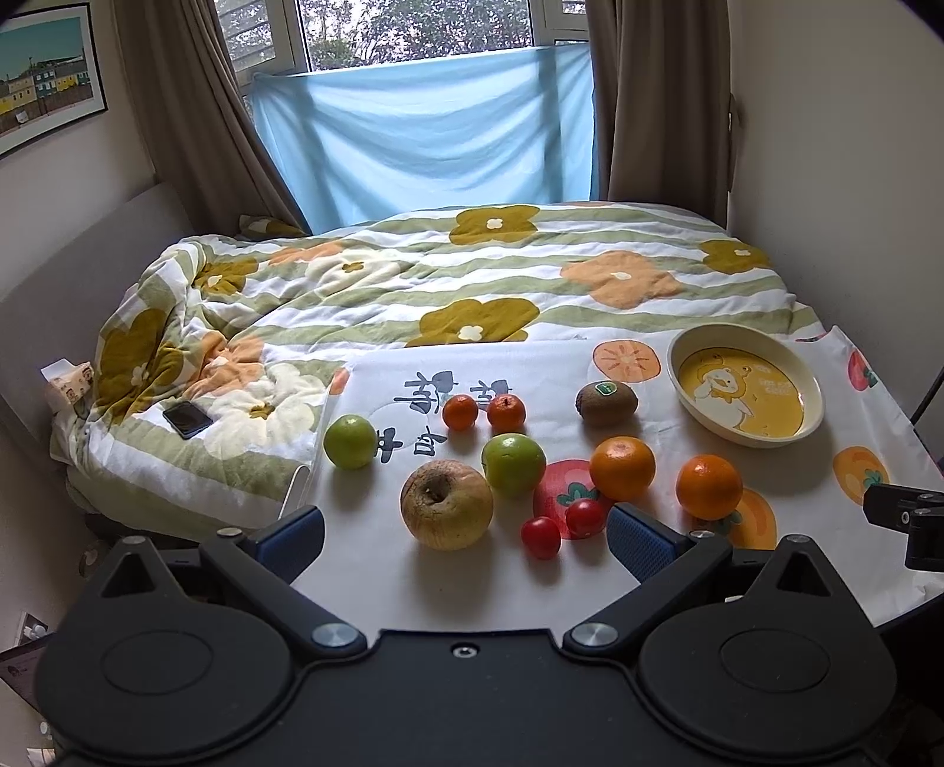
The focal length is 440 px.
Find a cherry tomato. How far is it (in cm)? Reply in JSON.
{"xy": [538, 534], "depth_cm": 33.3}
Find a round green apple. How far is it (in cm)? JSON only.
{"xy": [513, 459], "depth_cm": 36.2}
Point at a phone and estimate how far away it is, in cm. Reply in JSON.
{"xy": [184, 416], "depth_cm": 82.0}
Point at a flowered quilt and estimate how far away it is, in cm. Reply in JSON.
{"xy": [247, 331], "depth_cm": 104.3}
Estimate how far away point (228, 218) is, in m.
1.544
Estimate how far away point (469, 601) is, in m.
0.322
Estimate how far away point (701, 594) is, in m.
0.077
